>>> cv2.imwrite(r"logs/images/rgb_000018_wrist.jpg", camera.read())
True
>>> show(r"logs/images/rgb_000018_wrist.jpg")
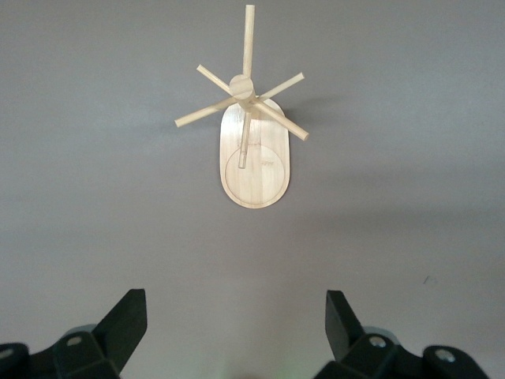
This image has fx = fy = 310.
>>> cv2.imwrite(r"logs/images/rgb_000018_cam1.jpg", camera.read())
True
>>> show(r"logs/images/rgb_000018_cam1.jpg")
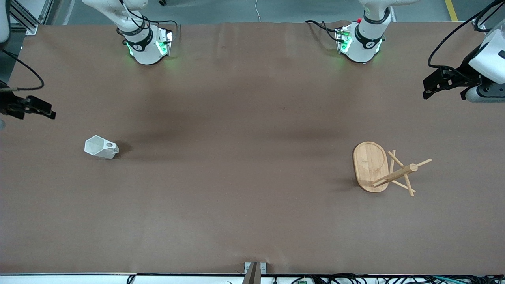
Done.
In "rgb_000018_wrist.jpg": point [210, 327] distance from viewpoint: 67.5 cm
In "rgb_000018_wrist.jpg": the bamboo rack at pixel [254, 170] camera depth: 60.5 cm
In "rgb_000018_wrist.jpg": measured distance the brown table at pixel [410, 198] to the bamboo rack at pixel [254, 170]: 31.9 cm
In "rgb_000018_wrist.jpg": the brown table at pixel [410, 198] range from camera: 61.3 cm
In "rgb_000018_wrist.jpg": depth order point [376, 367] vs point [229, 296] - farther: Point [229, 296]
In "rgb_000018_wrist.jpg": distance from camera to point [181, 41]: 58.0 cm
